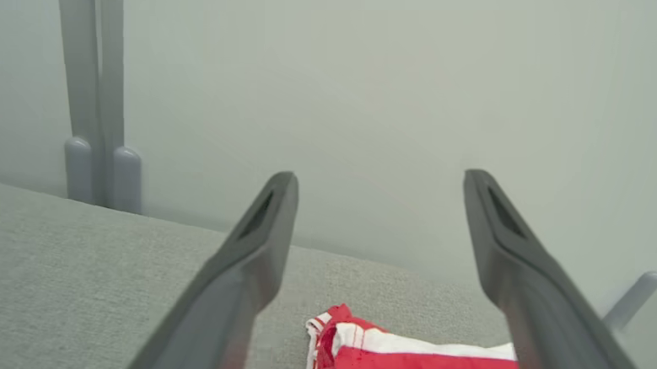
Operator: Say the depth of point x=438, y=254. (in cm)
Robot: 74.9
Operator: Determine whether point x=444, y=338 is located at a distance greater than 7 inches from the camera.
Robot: yes
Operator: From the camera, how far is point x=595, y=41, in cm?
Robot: 52.0
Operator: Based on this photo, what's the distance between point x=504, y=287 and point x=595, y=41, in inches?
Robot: 23.1
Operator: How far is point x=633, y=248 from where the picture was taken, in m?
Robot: 0.730
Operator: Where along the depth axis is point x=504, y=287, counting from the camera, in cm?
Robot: 8.1
